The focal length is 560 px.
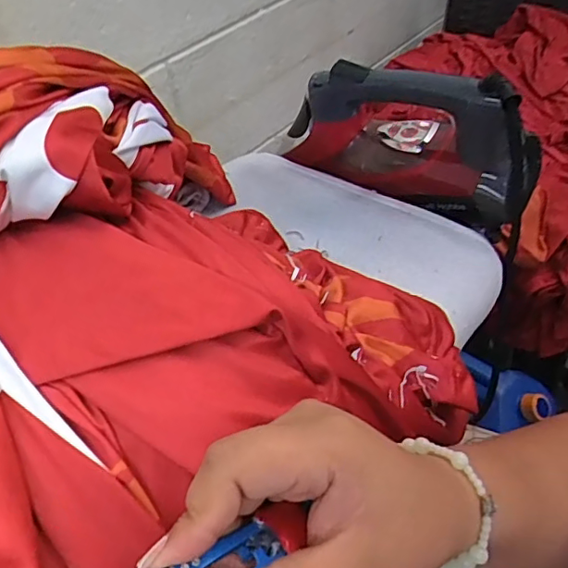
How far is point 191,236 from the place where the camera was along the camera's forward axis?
13.39 inches

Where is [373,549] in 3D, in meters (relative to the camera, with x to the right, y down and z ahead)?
(0.031, 0.092, 0.195)

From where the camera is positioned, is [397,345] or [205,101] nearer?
[397,345]

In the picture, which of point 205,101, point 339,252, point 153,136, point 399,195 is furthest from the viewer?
point 205,101

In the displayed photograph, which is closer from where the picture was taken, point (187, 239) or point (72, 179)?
point (72, 179)

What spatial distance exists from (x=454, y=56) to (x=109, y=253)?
0.861 m

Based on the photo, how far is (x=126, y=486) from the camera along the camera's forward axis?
0.264 meters

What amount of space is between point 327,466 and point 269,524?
0.037m

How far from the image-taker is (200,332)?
0.286 metres

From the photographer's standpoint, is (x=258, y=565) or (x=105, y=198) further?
(x=105, y=198)

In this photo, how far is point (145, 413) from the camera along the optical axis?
0.270 metres

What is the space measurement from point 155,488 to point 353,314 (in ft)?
0.630

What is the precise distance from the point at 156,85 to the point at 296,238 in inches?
14.51

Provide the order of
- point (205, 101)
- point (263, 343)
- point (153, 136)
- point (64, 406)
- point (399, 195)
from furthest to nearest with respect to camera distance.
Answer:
point (205, 101) > point (399, 195) > point (153, 136) > point (263, 343) > point (64, 406)

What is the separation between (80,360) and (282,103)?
0.751m

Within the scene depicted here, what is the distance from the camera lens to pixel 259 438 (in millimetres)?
195

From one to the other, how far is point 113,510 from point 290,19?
0.830 meters

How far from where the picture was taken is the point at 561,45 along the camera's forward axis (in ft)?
3.165

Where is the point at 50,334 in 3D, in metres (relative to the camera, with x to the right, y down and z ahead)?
(-0.114, 0.025, 0.273)

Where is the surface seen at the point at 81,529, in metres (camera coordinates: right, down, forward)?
(-0.093, 0.113, 0.259)

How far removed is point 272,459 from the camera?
7.49 inches

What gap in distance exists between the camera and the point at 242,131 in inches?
35.88

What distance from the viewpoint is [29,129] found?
0.291 metres
